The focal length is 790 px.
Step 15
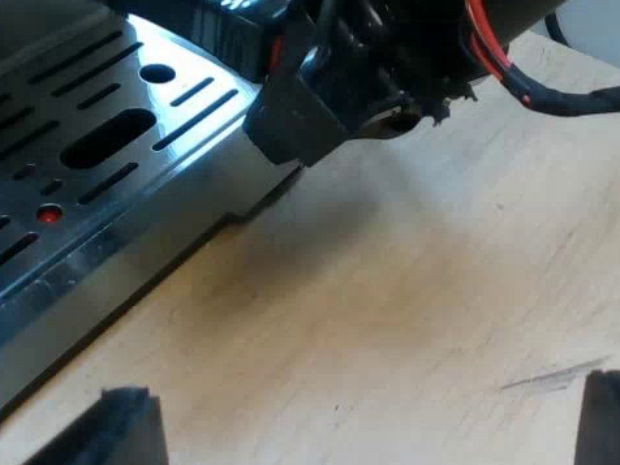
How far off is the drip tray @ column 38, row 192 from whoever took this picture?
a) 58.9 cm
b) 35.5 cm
b)
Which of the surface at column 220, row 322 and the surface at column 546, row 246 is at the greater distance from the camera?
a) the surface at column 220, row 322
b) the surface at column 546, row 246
b)
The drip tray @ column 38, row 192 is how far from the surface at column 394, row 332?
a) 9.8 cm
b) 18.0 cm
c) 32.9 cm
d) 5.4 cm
b)
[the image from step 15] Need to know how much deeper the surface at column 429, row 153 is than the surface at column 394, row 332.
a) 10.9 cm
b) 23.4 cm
a)
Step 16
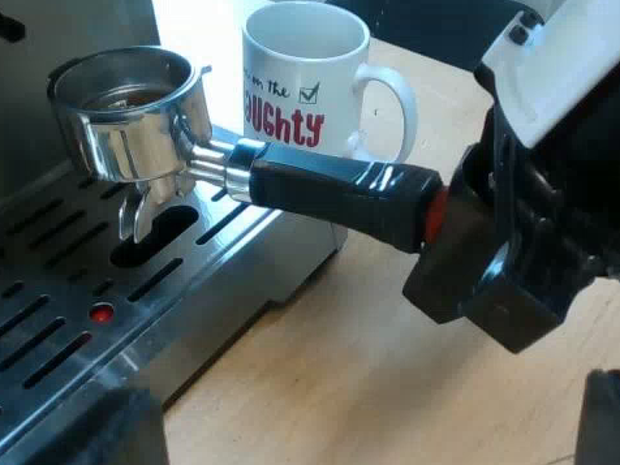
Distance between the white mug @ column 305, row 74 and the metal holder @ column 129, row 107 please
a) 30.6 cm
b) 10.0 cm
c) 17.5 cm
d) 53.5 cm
c)
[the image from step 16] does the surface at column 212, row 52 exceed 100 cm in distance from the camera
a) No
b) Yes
a)
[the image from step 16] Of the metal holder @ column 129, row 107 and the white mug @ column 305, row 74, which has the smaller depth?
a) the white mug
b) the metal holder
b)
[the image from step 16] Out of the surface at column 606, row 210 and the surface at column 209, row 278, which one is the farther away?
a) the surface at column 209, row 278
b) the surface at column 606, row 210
a)
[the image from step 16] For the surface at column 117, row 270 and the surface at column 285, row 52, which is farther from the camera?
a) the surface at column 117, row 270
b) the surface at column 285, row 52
b)
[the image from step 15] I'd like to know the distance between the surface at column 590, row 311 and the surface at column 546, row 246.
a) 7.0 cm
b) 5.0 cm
b)
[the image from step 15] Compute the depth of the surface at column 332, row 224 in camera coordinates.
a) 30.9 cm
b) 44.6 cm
b)
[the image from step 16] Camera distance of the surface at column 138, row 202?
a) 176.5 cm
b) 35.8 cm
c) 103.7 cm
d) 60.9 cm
b)
